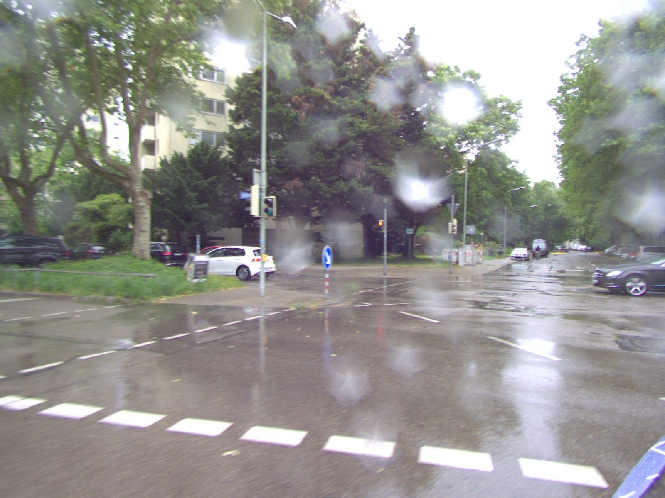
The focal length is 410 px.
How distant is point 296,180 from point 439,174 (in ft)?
39.1

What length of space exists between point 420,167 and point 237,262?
14636 mm

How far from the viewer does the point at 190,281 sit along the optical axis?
13.0 metres

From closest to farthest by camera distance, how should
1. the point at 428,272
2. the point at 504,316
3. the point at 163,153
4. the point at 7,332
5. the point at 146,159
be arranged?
the point at 7,332 < the point at 504,316 < the point at 428,272 < the point at 163,153 < the point at 146,159

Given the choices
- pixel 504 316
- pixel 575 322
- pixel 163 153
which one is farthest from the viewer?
pixel 163 153

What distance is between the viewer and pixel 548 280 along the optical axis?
1842cm

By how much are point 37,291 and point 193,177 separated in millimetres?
17139

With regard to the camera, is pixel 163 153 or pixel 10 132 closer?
pixel 10 132

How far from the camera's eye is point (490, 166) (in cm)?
3556

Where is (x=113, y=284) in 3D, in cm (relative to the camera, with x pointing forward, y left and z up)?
(1175, 623, -98)

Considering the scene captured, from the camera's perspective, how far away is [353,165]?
25800 mm

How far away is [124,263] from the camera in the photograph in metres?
15.6

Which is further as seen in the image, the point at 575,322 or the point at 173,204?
the point at 173,204

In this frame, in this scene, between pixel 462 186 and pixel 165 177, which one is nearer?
pixel 165 177

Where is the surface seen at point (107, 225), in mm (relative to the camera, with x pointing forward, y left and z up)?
(37032, 20164, 1984)

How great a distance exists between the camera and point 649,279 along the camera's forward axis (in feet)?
41.4

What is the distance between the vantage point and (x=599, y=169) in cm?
3961

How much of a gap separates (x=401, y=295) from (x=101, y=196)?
48708 mm

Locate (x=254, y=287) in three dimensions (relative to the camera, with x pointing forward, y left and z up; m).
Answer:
(14.72, 2.79, -1.33)

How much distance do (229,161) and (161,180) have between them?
16.7 feet

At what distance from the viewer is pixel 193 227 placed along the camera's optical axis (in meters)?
29.0

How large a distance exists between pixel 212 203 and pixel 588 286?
2354cm

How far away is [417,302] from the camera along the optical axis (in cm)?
1084
